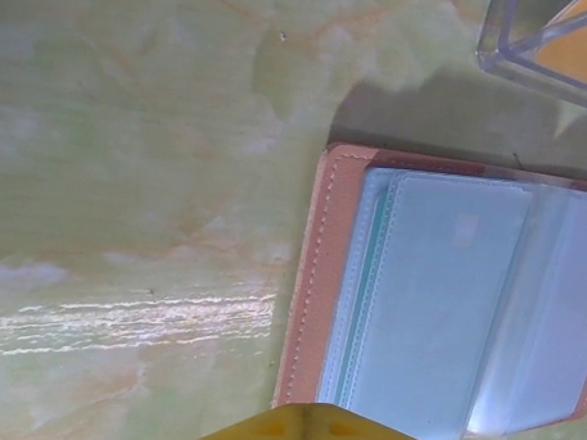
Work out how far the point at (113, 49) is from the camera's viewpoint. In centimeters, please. 10.7 cm
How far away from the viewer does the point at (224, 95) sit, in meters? 0.120 m
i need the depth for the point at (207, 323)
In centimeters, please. 13.5 cm
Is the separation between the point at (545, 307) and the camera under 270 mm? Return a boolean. True
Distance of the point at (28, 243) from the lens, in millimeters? 110 mm
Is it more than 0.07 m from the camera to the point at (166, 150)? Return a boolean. True
